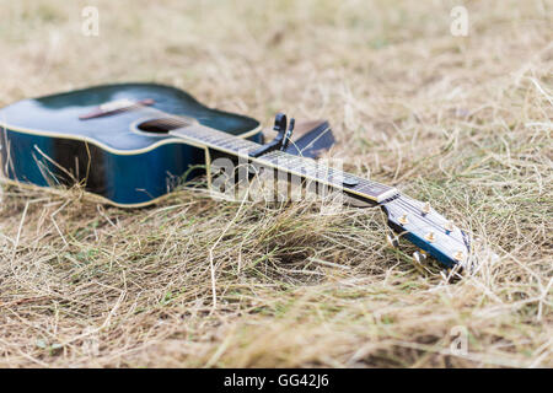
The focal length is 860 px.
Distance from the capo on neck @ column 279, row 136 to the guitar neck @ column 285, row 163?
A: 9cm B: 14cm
A: 9cm
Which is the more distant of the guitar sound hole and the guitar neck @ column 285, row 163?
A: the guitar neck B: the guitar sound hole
B: the guitar sound hole
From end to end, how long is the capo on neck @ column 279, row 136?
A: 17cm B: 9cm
B: 9cm
